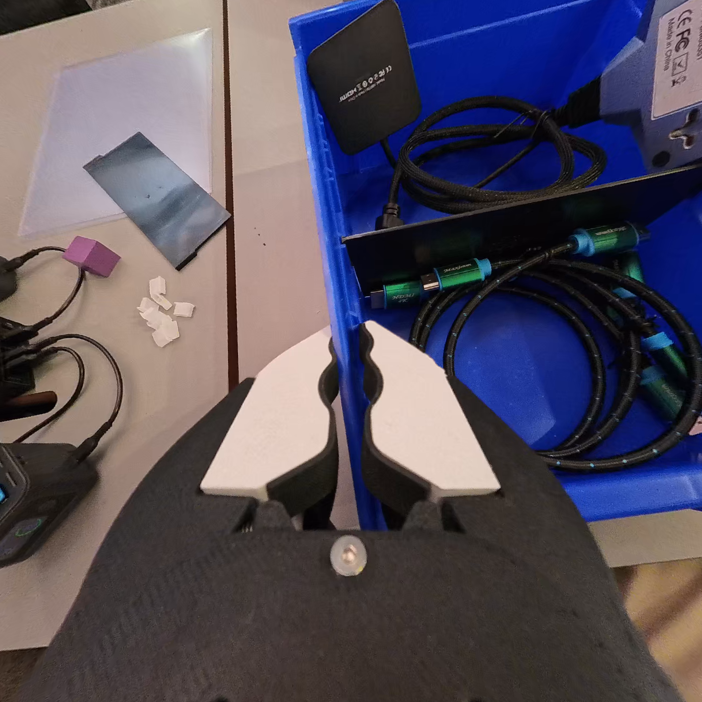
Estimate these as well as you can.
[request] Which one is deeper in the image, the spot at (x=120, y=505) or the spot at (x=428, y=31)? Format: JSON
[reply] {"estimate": "spot at (x=120, y=505)"}
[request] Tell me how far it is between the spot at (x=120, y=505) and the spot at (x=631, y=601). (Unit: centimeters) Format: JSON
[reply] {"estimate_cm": 35}
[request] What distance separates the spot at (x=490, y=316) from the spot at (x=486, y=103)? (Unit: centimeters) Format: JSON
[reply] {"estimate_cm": 15}
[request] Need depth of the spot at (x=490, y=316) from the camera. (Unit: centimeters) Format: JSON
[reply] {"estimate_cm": 21}
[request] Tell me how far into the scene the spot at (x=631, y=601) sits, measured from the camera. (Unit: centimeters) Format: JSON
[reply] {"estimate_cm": 18}
